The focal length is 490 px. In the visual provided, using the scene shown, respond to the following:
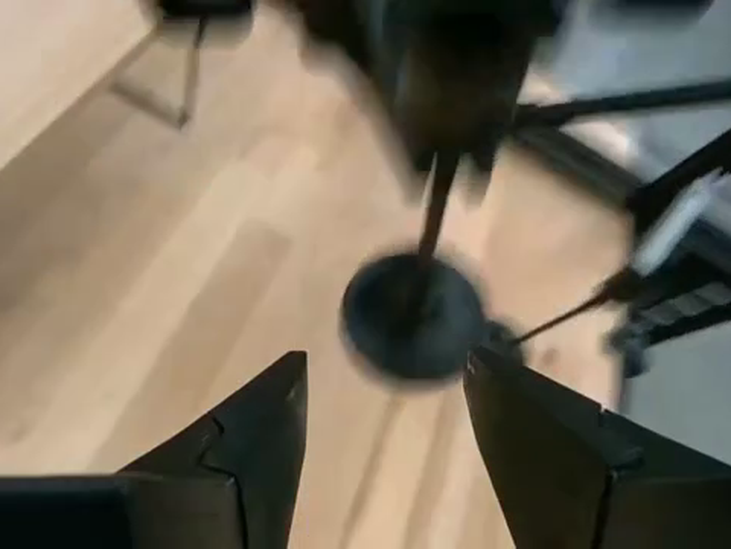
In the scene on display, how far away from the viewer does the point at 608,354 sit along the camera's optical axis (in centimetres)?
56.6

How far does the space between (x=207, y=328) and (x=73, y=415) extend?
113 millimetres

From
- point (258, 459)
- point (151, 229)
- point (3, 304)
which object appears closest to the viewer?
point (258, 459)

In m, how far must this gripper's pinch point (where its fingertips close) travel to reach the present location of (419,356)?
0.116

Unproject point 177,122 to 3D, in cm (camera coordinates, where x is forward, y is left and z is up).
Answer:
(46.8, 18.3, 14.7)

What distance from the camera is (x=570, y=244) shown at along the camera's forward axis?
0.621 metres

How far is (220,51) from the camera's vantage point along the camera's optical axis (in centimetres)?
52.8

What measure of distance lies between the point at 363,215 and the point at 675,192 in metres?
0.421

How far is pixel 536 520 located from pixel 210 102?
50.2 cm

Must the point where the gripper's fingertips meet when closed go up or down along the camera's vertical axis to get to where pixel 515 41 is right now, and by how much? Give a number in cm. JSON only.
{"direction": "up", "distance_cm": 7.6}

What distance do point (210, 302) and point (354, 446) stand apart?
0.549ft

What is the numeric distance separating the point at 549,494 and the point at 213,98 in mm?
508

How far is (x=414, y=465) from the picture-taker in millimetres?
416

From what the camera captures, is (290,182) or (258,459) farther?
(290,182)

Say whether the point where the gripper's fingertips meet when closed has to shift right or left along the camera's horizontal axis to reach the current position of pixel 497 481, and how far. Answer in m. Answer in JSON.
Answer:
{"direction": "right", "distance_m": 0.020}

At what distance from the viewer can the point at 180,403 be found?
363 mm

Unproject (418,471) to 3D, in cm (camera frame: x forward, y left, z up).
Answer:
(41.5, -4.3, -16.6)

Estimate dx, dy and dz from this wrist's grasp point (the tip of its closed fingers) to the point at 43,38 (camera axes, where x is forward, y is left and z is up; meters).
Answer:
(0.170, 0.195, 0.160)

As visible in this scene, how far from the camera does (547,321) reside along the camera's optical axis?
550mm

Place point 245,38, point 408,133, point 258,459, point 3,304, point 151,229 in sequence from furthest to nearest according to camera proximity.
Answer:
point 245,38, point 151,229, point 3,304, point 408,133, point 258,459

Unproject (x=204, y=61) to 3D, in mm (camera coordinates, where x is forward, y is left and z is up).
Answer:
(513, 171, 225)

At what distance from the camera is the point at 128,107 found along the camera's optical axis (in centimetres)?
45.3

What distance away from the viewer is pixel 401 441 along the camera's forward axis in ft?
1.380

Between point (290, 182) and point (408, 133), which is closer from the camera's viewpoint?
point (408, 133)

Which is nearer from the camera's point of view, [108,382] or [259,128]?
[108,382]

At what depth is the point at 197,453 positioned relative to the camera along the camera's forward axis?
0.201 ft

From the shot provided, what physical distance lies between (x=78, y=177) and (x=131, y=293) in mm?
116
